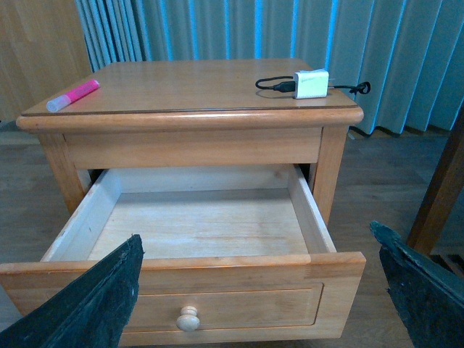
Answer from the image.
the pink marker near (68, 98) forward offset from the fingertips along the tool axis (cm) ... 34.2
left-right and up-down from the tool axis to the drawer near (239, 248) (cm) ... 0.2 to the right, then 24.5 down
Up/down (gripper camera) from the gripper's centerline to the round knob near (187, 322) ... down
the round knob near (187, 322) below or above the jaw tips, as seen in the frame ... below
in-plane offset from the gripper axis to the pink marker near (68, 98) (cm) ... 24.8 to the left, then 3.9 down
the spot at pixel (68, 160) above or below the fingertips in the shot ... above
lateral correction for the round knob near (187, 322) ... left
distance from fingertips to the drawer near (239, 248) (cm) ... 35.1
